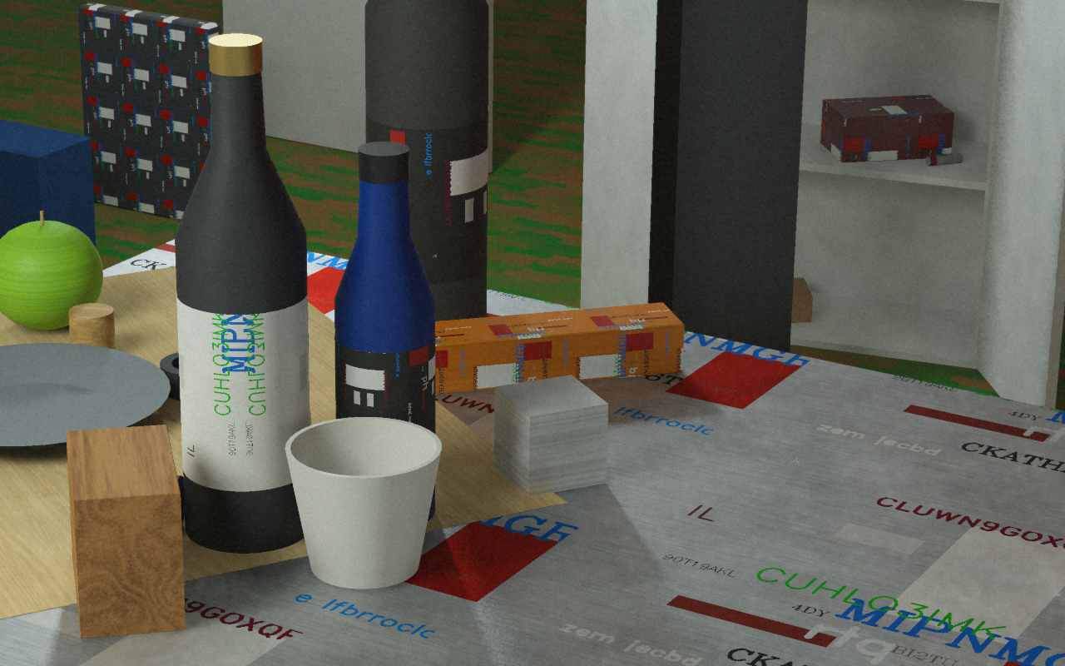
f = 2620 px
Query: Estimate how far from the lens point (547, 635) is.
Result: The depth is 1.45m.
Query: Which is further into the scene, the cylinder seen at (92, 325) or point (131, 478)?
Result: It would be the cylinder seen at (92, 325).
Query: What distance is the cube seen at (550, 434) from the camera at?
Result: Its depth is about 1.62m.
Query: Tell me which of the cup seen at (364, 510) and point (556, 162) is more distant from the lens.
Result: point (556, 162)
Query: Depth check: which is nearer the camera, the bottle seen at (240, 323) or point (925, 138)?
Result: The bottle seen at (240, 323).
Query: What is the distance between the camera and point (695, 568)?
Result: I'd estimate 1.54m.
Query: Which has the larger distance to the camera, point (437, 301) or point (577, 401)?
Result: It would be point (437, 301).
